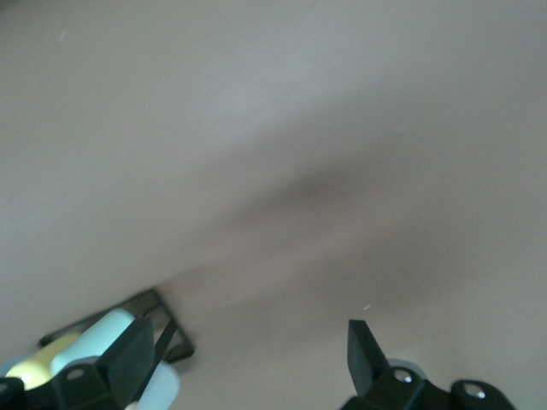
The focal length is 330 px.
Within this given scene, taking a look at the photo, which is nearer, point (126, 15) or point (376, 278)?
point (126, 15)

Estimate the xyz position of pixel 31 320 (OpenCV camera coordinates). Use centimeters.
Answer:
(-40.4, 18.9, 54.1)

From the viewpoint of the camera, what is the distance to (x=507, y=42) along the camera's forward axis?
403 mm

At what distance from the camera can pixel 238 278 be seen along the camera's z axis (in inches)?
19.95

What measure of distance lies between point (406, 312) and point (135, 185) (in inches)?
17.76

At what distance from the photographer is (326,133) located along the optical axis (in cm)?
44.1

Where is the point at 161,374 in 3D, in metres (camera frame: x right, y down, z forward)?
(-0.156, 0.232, 0.452)

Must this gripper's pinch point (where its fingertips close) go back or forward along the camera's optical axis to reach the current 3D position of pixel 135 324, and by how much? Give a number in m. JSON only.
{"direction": "back", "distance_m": 0.024}

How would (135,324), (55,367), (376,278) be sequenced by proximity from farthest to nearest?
1. (376,278)
2. (55,367)
3. (135,324)

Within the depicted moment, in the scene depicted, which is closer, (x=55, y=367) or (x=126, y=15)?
(x=55, y=367)

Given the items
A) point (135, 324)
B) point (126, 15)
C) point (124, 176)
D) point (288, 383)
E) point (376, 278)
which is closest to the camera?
point (135, 324)

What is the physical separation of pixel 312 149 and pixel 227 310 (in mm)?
284

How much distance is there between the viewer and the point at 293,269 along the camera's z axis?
0.50 meters

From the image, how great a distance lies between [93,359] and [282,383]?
1.046 feet

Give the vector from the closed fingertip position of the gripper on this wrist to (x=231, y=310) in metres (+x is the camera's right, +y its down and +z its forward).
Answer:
(-0.060, 0.106, 0.360)

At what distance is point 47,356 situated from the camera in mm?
407

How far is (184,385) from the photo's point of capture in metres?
0.57

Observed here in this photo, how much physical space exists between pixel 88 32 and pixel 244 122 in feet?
0.74

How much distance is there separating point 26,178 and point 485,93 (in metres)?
0.64

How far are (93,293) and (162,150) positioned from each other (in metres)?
0.26

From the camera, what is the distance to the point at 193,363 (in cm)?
55.6

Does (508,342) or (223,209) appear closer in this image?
(223,209)

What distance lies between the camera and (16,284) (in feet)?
1.71

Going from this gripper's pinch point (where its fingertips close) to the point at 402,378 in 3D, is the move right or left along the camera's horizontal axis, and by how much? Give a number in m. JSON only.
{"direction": "right", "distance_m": 0.050}

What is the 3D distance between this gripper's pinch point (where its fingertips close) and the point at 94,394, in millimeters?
80

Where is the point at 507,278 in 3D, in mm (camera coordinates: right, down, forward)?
(349, 108, 494)

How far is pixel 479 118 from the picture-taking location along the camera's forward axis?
0.43m
